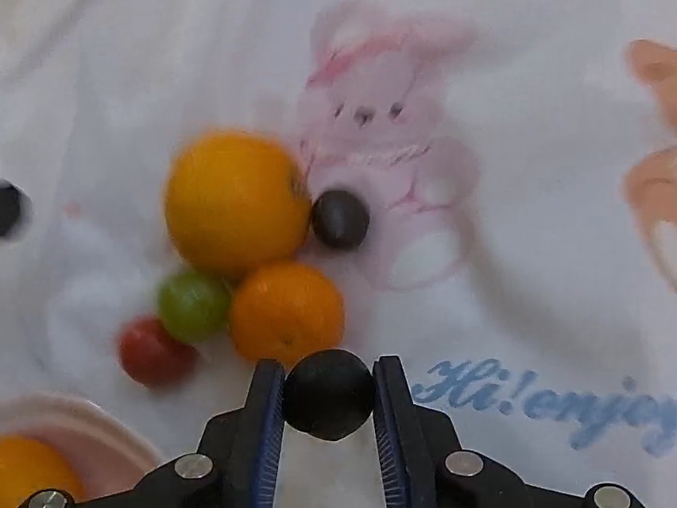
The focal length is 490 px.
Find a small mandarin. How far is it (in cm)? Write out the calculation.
Location: (287, 313)
Edges: (228, 314), (345, 314)
Apparent size = 345 - 228 = 117 px
Physical size ~ 4.2 cm
Depth = focal length * physical size / apparent size = 490 * 4.2 / 117 = 17.6 cm
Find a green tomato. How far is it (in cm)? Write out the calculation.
Location: (191, 307)
Edges: (187, 344), (197, 270)
Apparent size = sqrt((197 - 187)**2 + (344 - 270)**2) = 75 px
Physical size ~ 2.9 cm
Depth = focal length * physical size / apparent size = 490 * 2.9 / 75 = 18.9 cm
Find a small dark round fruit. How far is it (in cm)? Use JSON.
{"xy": [329, 394], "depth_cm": 11.4}
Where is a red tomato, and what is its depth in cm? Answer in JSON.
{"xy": [152, 353], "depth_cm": 18.5}
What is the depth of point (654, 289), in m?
0.14
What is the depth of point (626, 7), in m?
0.19
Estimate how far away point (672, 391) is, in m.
0.13
